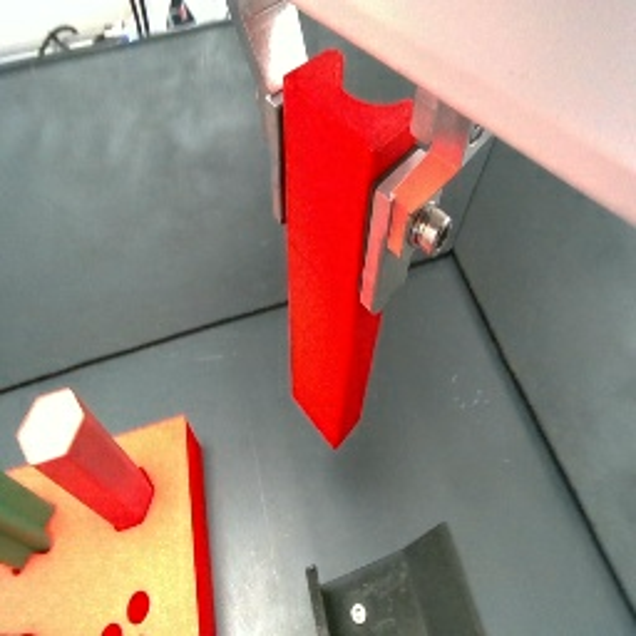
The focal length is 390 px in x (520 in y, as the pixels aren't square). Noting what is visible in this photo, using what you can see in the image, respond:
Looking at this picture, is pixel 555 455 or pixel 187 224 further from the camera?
pixel 187 224

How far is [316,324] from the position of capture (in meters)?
0.184

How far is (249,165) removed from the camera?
0.385 meters

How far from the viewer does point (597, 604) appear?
289 millimetres

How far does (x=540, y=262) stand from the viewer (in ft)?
1.142

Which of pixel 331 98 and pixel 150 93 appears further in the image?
pixel 150 93

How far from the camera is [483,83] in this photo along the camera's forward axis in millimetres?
65

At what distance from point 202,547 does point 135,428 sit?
4.69 inches

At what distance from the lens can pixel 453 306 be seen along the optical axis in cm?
41.3

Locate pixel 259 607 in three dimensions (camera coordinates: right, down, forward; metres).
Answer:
(-0.039, 0.164, 0.295)

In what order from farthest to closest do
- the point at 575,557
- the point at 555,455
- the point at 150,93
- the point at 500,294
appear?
the point at 500,294 > the point at 150,93 > the point at 555,455 > the point at 575,557

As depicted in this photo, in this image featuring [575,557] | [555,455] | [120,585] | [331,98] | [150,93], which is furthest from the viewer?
[150,93]

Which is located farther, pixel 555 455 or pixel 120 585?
pixel 555 455

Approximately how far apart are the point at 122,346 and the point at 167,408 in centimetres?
7.3

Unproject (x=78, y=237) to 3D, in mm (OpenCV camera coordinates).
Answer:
(-222, -60, 369)

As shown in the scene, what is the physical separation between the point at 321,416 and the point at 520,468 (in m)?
0.215

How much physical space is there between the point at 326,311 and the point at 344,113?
70 mm

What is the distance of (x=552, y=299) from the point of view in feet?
1.108

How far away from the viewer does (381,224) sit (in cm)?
12.1

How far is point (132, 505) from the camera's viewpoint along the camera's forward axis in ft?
0.861

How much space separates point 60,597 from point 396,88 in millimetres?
421

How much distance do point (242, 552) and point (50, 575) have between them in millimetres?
132

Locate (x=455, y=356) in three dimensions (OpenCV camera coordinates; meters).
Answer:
(0.145, 0.027, 0.386)
